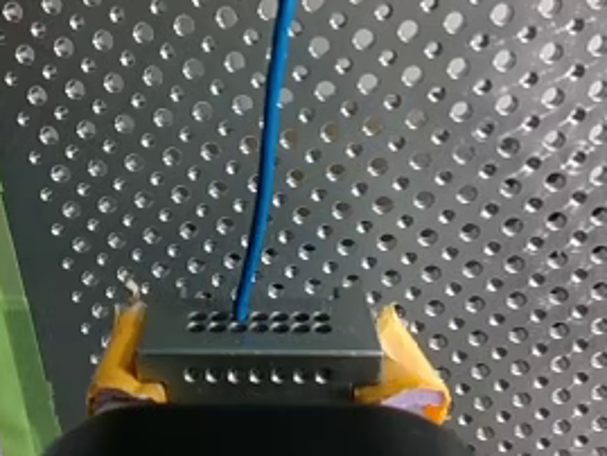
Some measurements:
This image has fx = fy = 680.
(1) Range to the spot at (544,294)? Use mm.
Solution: Depth: 354 mm.
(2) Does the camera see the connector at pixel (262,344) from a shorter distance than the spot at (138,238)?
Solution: yes
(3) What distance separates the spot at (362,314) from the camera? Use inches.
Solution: The spot at (362,314) sits about 4.8 in away.
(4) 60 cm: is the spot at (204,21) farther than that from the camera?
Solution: no
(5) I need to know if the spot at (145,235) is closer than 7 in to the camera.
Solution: no
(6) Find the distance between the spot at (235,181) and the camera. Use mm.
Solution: 339 mm, roughly.
